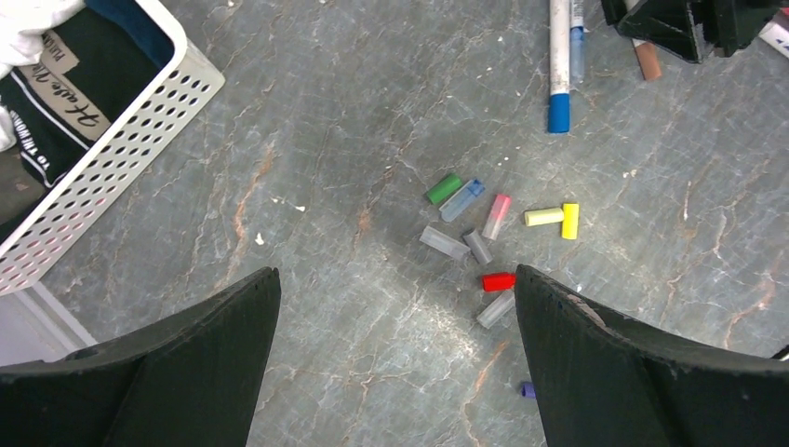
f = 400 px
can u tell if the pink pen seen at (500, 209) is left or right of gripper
Right
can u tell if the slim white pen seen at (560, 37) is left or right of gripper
Right
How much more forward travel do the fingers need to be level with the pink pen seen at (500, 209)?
14.7 cm
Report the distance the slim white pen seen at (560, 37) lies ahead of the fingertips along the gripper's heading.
24.3 cm
